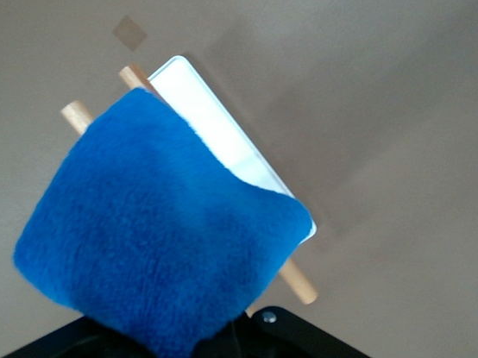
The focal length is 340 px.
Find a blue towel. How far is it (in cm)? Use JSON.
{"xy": [144, 237], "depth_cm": 10.3}
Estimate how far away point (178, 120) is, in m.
0.133
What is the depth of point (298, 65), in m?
0.336
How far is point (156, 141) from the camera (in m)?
0.124
